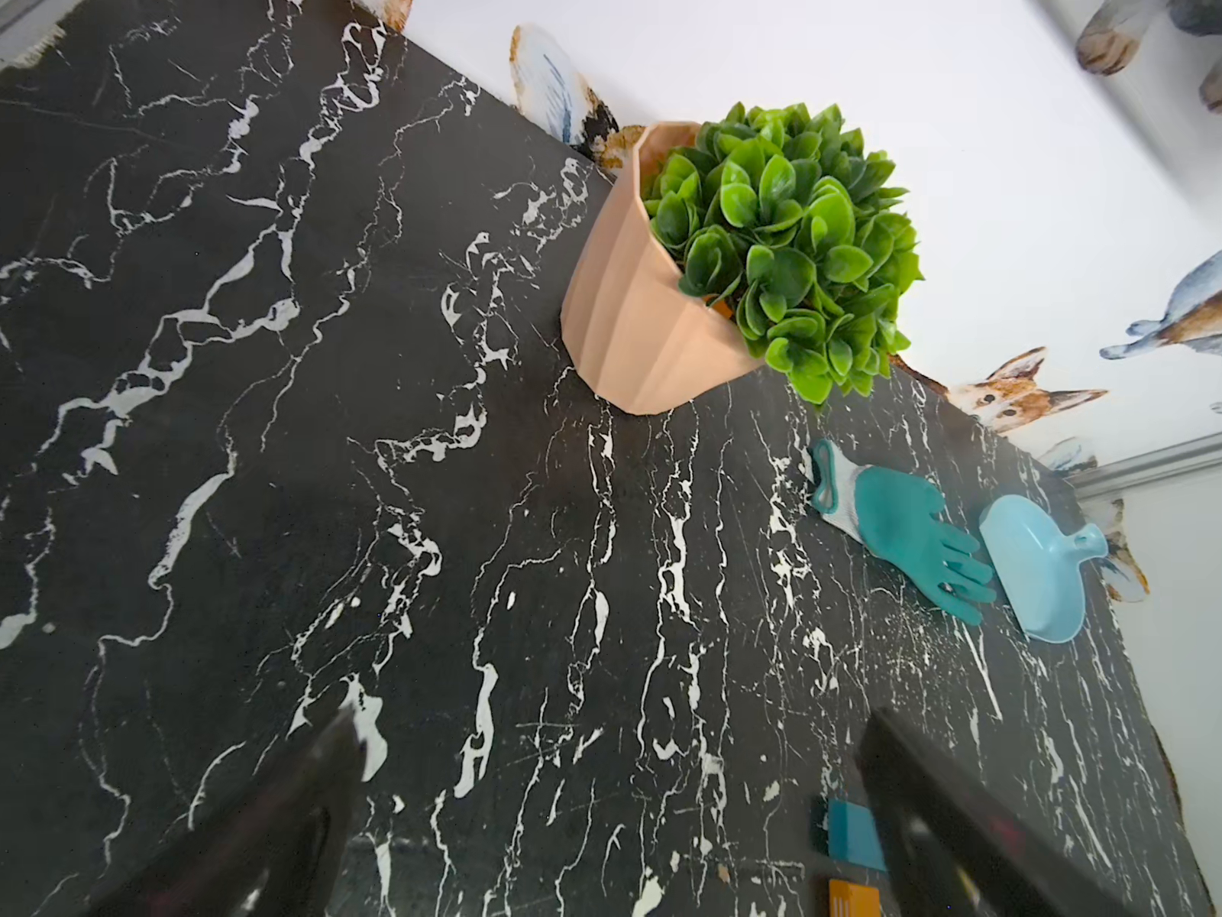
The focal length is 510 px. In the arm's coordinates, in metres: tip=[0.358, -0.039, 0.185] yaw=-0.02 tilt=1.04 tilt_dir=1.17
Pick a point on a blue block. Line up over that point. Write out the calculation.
Blue block: pixel (856, 848)
Spot straight below the gripper: (415, 729)
Offset right in the image ≈ 0.263 m
Offset up in the image ≈ -0.063 m
Image right, in the arm's axes = (cos(yaw), sin(yaw)) = (cos(-0.02), sin(-0.02)) = (1.000, -0.020)
Image up, in the arm's axes = (-sin(yaw), cos(yaw)) = (0.020, 1.000)
Move = offset right × image right + offset up × image up = 0.263 × (1.000, -0.020) + (-0.063) × (0.020, 1.000) = (0.262, -0.068) m
Target = tip + move = (0.358, -0.039) + (0.262, -0.068) = (0.620, -0.107) m
Length of the move = √(0.262² + (-0.068)²) = 0.271 m
Already lined up (within 0.02 m)? 0.271 ≥ 0.02, so no
